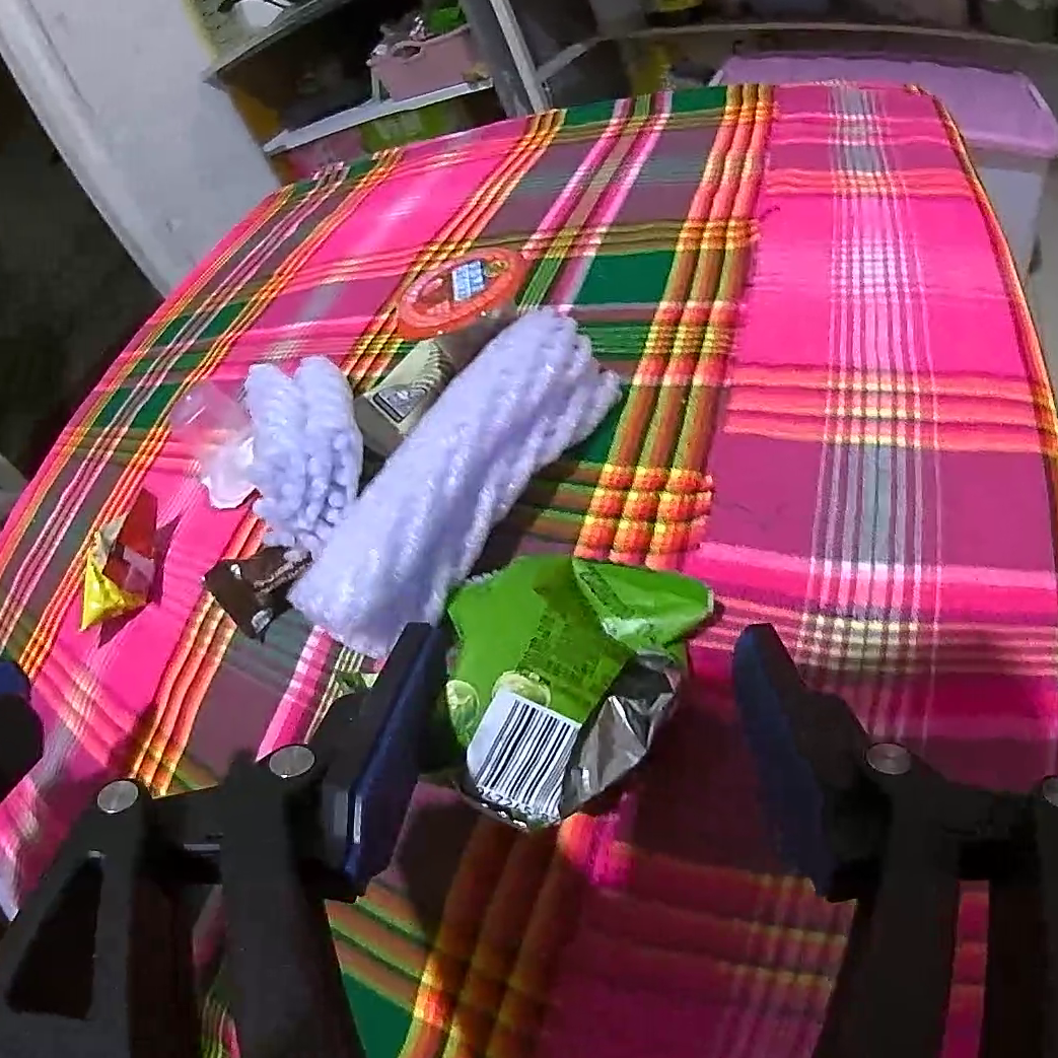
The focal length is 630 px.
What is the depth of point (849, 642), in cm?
12.9
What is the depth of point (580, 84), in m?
1.016
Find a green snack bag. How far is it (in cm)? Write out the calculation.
Pixel: (563, 678)
Edge pixels: (449, 677), (669, 710)
Apparent size = √((669 - 449)² + (710 - 677)²) = 222 px
Actual size ≈ 4.0 cm
Depth = focal length × actual size / apparent size = 630 × 4.0 / 222 = 11.4 cm
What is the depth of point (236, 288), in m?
0.382
